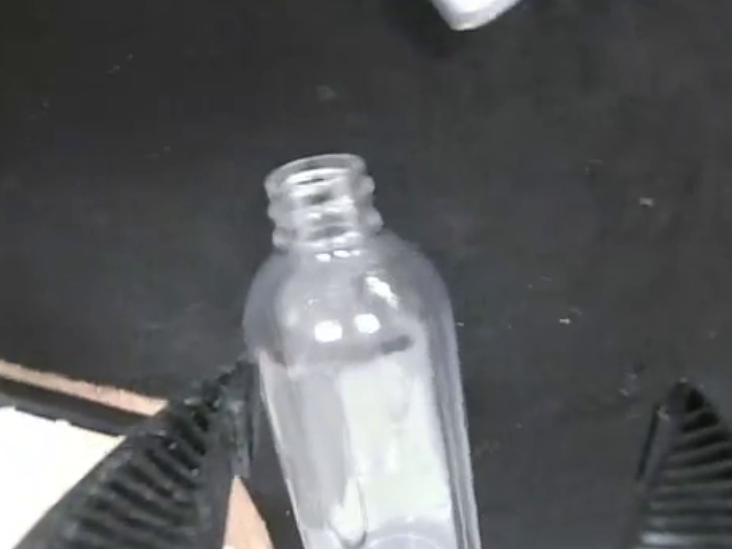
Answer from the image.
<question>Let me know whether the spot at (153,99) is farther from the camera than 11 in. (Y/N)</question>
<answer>N</answer>
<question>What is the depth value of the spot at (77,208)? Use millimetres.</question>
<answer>Maybe 153 mm.</answer>
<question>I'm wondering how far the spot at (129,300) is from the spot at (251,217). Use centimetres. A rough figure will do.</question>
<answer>Roughly 3 cm.</answer>
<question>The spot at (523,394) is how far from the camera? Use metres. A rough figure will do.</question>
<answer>Approximately 0.18 m.</answer>
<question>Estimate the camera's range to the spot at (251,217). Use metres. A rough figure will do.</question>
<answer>Depth: 0.16 m.</answer>
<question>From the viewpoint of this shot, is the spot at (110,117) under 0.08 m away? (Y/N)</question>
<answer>N</answer>
